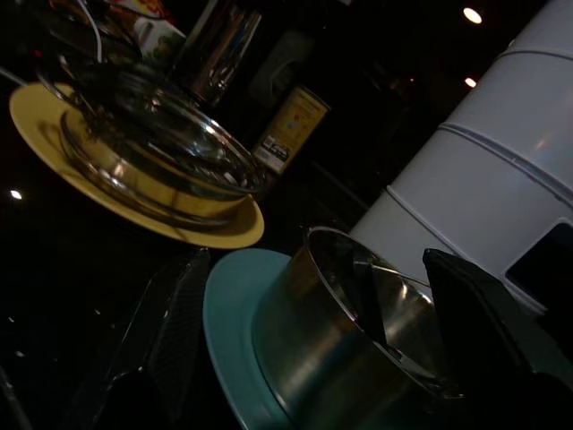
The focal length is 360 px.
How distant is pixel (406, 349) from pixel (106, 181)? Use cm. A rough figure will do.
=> 24 centimeters
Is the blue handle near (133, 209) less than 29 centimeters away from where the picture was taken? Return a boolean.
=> Not in this picture
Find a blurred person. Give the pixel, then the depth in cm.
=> Not found
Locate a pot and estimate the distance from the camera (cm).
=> (348, 340), 18 centimeters
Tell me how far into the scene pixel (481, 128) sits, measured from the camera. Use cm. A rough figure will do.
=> 39 centimeters
